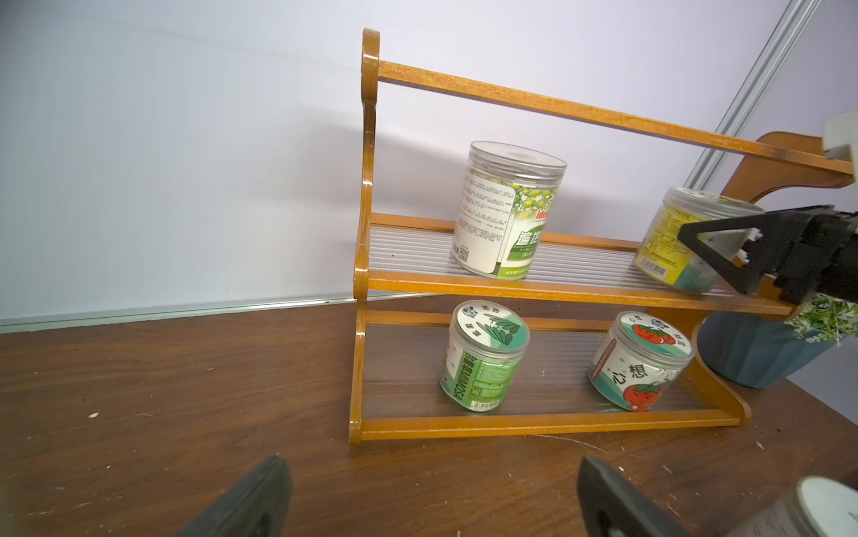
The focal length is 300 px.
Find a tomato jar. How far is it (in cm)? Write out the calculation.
Position in the image: (645, 353)
Endpoints: (613, 403), (664, 322)
Apparent span = sqrt((664 - 613)**2 + (403 - 322)**2) = 96 px
Physical span ~ 11.2 cm
Depth = focal length * physical span / apparent span = 300 * 11.2 / 96 = 35.0 cm
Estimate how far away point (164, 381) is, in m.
0.328
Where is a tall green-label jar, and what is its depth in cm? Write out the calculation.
Position in the image: (514, 177)
Endpoints: (461, 202), (545, 221)
Apparent span = sqrt((545 - 461)**2 + (221 - 202)**2) = 86 px
Physical span ~ 7.5 cm
Depth = focal length * physical span / apparent span = 300 * 7.5 / 86 = 26.2 cm
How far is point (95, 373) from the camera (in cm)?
32.4
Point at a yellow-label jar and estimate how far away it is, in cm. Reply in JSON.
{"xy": [666, 258], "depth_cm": 33.0}
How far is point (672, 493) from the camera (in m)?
0.313
